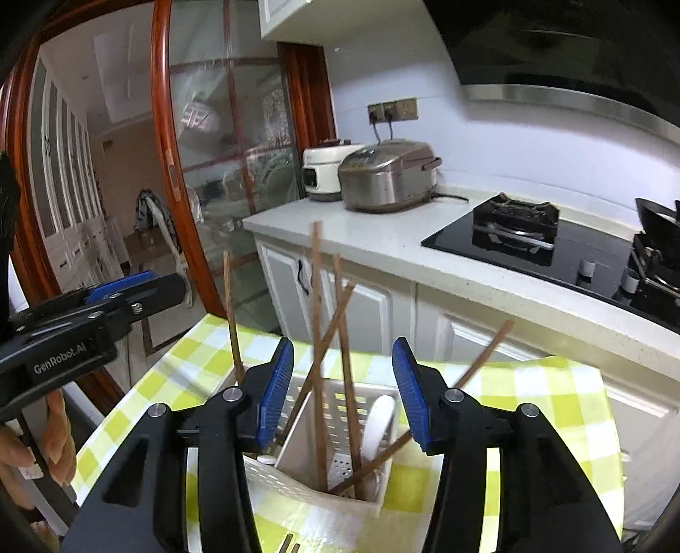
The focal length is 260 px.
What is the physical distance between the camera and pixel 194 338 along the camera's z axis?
0.495 m

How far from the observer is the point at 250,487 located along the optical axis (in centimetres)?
22.6

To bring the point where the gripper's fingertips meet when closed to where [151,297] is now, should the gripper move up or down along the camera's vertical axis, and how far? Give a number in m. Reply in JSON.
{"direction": "up", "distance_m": 0.028}

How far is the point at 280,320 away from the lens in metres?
1.255

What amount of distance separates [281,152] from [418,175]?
0.809 meters

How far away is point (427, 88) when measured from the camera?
779mm

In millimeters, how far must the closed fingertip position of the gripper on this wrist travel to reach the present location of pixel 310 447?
122

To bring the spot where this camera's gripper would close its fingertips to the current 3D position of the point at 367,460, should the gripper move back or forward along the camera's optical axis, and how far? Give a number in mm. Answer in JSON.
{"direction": "forward", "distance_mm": 46}

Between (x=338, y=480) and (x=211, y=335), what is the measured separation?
396 mm

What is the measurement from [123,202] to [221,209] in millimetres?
4349

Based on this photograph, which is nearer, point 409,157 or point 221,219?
point 409,157

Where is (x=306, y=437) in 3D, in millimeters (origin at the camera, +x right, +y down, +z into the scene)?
(-28, 125, 183)

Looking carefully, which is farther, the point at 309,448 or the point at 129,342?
the point at 129,342

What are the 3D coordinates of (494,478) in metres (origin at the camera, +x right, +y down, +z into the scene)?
(0.172, 0.221, 0.194)

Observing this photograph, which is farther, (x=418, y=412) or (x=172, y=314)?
(x=172, y=314)

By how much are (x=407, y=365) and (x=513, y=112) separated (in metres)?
0.952

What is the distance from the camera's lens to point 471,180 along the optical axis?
2.792ft

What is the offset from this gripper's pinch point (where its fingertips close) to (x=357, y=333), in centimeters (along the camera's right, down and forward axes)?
(4.6, 12.0, 64.6)

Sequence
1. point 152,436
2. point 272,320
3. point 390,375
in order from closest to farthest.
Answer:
point 152,436 < point 390,375 < point 272,320

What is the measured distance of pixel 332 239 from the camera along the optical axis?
0.635m

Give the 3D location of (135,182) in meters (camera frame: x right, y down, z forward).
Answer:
(-3.850, -1.848, 3.510)

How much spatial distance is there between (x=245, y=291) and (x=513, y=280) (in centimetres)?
122.5

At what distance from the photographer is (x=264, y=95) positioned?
1035 millimetres

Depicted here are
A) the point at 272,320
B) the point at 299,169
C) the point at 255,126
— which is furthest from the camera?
the point at 272,320

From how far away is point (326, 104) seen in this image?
1126mm

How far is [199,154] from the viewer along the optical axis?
92.4cm

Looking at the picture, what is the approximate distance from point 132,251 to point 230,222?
14.388ft
